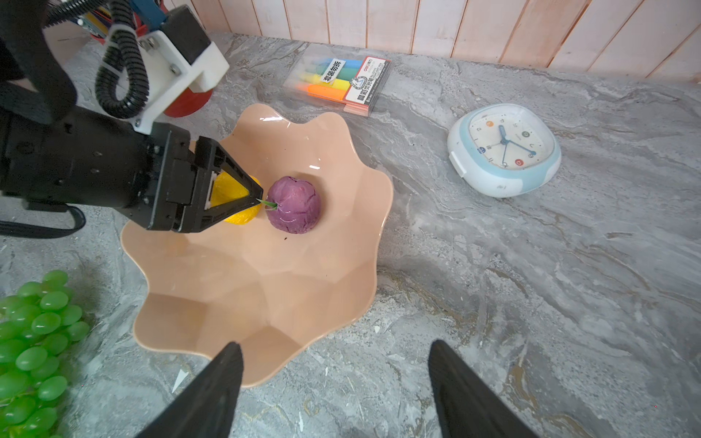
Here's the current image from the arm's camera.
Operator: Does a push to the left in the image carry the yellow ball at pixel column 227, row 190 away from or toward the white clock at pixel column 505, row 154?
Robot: away from
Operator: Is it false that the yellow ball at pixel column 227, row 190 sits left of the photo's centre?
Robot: no
